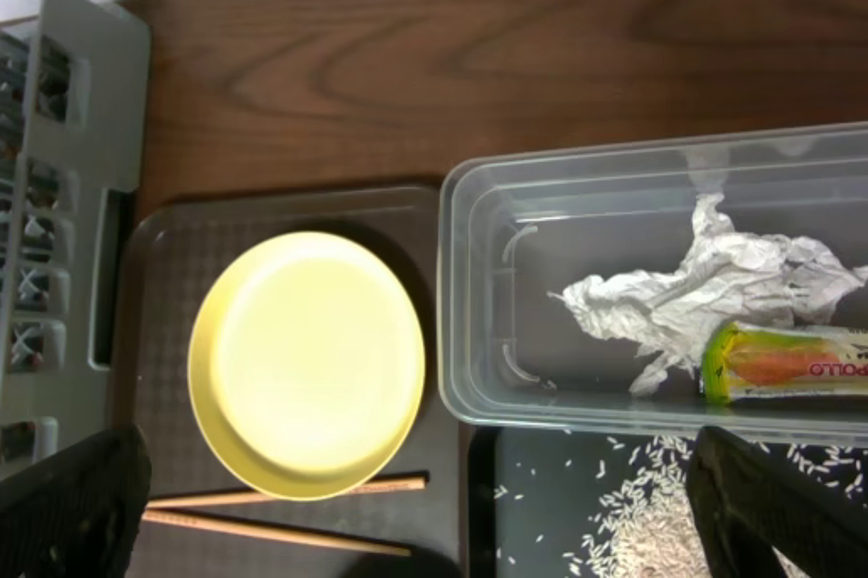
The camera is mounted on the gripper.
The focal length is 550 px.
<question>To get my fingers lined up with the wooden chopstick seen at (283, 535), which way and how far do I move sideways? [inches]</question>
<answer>3.6 in left</answer>
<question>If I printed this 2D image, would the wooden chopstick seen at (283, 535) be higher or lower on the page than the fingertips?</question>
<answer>lower</answer>
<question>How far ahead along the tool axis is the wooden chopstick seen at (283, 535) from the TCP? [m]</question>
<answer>0.204 m</answer>
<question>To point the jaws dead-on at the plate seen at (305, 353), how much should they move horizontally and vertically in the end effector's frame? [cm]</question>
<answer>8.0 cm left and 15.1 cm down</answer>
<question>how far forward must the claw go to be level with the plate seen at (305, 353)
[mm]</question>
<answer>271 mm</answer>
